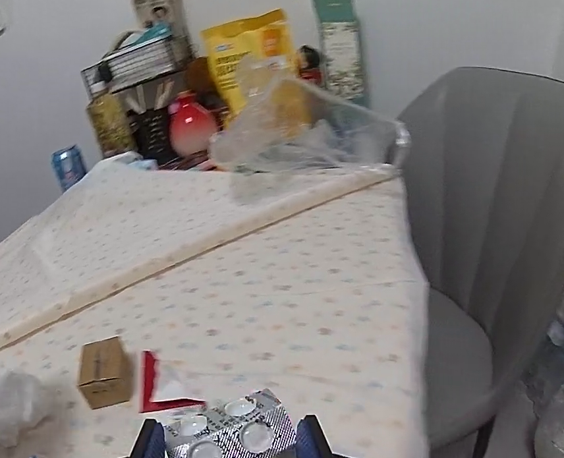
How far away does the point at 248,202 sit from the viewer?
0.557 meters

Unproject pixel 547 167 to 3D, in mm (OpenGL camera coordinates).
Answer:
(406, 118, -523)

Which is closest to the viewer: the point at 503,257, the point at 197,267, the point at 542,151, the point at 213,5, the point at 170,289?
the point at 170,289

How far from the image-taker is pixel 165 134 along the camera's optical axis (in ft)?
3.099

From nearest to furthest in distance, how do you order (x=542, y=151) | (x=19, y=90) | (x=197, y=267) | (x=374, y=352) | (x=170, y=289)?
(x=374, y=352) < (x=170, y=289) < (x=197, y=267) < (x=542, y=151) < (x=19, y=90)

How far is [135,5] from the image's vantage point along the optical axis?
89.1 cm

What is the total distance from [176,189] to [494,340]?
58.7 centimetres

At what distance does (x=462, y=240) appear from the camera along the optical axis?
74.1 cm

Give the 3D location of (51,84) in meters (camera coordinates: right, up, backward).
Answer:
(-0.706, 0.512, -1.099)

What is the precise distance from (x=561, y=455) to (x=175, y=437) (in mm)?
993

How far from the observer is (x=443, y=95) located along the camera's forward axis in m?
0.750

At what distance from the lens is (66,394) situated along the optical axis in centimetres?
26.2

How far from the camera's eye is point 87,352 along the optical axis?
26.5 centimetres

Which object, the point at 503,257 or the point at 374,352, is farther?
the point at 503,257

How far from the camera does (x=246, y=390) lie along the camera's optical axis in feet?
0.816

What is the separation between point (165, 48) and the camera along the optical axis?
88.6 centimetres

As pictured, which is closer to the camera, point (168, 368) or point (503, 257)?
point (168, 368)

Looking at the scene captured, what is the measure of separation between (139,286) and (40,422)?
7.11 inches

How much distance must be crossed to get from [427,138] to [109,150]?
0.702 metres

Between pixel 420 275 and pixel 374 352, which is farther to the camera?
pixel 420 275

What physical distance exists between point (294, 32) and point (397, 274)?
813 millimetres

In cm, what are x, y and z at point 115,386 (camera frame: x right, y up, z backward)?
(-11.2, -10.4, -24.2)

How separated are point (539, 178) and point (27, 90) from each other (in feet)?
4.623
